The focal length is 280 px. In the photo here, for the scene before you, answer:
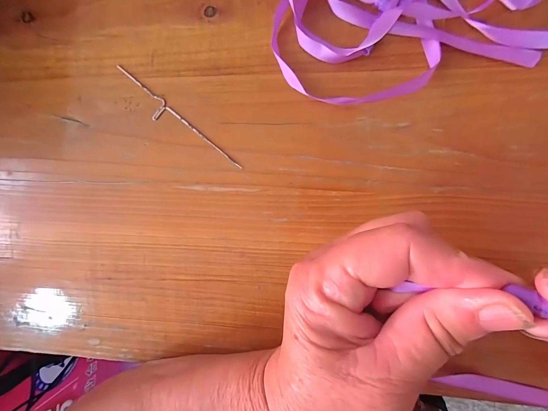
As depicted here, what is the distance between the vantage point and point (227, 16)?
0.20 m

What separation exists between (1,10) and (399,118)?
12.74 inches

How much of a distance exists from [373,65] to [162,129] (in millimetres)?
160

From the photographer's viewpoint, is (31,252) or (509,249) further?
(31,252)

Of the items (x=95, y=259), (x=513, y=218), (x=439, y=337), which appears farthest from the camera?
(x=95, y=259)

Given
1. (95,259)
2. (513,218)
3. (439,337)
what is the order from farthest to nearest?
1. (95,259)
2. (513,218)
3. (439,337)

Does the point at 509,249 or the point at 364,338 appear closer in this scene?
the point at 364,338

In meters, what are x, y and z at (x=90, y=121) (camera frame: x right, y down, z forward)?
(-0.143, -0.065, 0.218)

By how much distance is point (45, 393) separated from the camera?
39.9 cm

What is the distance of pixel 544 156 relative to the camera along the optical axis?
7.10 inches

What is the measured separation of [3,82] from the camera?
23.0 centimetres

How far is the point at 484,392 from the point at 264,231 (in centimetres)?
18.0

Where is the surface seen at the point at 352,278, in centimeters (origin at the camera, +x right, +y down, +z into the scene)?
(2.9, 2.7, 10.4)

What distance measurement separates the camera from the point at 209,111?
0.21 metres

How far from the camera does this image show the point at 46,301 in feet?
0.77

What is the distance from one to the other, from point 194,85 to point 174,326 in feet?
0.60

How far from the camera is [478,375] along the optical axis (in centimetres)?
18.6

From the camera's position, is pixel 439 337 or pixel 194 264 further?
pixel 194 264

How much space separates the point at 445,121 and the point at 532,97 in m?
0.06

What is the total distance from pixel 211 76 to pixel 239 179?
0.259ft

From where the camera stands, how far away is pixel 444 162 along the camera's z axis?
7.37 inches

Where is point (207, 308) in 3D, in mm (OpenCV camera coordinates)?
(-51, 79, 213)

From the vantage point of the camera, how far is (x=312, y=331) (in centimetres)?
10.6
